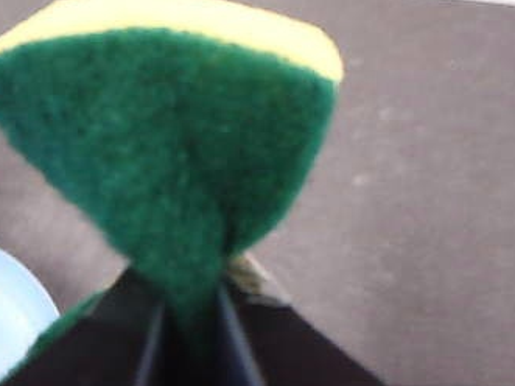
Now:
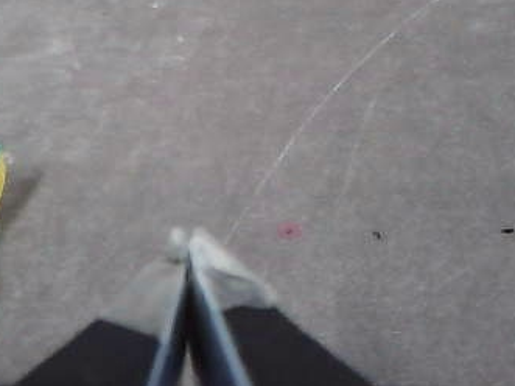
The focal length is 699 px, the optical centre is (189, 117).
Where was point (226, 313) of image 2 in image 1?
on the gripper
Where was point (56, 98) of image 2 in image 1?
hidden
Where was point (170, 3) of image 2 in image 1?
[378, 180]
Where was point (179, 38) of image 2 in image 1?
[392, 238]
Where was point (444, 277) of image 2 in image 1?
out of view
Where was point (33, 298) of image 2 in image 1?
out of view
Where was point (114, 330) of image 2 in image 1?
on the gripper
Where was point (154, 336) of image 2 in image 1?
on the gripper
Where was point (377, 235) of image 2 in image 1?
out of view
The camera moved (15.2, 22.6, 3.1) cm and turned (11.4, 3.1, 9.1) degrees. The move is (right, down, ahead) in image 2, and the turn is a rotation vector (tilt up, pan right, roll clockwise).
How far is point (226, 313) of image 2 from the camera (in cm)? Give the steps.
Match in image 1: it moves with the camera, so can't triangulate
Depth ≈ 9.8 cm
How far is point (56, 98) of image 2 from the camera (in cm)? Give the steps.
Match in image 1: hidden, so can't triangulate
Depth ≈ 43.1 cm
